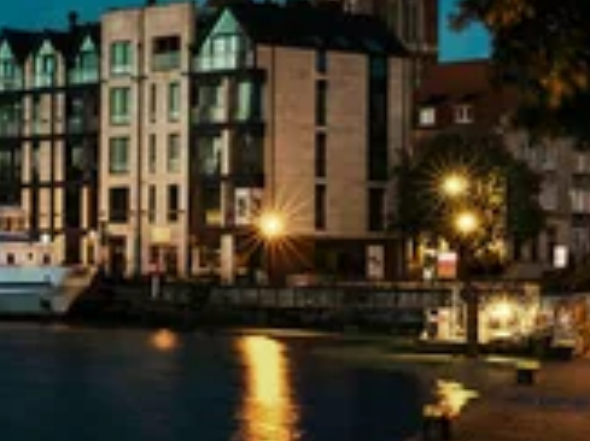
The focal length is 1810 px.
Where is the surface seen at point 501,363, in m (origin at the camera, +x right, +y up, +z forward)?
(6.58, -4.60, 60.01)

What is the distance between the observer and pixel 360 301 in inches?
3138

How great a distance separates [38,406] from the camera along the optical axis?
4596cm

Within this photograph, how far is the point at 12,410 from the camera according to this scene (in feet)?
148

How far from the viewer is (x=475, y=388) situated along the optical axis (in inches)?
1984

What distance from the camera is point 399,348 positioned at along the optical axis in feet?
219

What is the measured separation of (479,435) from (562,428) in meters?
1.34

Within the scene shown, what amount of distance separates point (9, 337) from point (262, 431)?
38.2 metres

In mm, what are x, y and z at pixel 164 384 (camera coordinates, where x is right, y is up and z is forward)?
(-3792, -4782, 52699)

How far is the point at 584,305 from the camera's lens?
56227 mm

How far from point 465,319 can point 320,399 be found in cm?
1808

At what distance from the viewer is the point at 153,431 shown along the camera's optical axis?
39985 millimetres

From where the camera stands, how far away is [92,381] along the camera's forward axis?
54.1m

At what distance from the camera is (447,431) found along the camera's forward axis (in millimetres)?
22376

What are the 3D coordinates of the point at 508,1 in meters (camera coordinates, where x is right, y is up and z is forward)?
(1.84, 1.91, 16.09)

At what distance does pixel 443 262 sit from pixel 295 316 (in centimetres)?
1380
